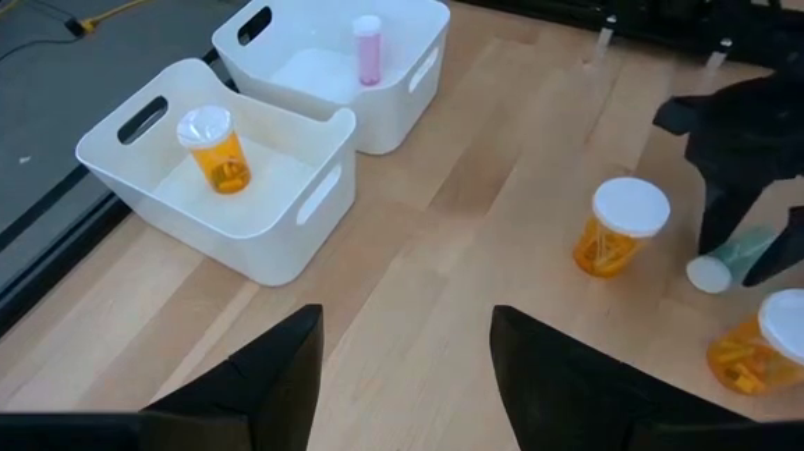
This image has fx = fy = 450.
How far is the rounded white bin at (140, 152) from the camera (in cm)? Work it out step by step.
Real size ≈ 21.0 cm
Edge pixels: (127, 100), (341, 216)
Size in pixels = √((341 - 127)² + (216 - 100)²) = 243 px
Depth = focal length · real size / size in pixels = 450 · 21.0 / 243 = 38.9 cm
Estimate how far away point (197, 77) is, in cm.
40.6
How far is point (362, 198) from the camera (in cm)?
40.6
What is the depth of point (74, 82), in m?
2.15
